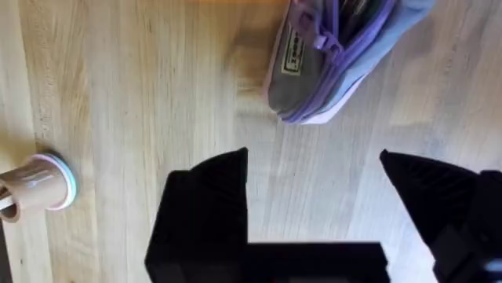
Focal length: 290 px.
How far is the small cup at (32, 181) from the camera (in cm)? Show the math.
True span ~ 6.6 cm
Edges: (27, 161), (41, 210)
Apparent span = sqrt((41 - 27)**2 + (210 - 161)**2) = 51 px
Distance = focal length * true span / apparent span = 290 * 6.6 / 51 = 37.5 cm
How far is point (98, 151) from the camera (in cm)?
36.6
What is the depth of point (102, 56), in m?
0.329
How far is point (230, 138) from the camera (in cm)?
31.5
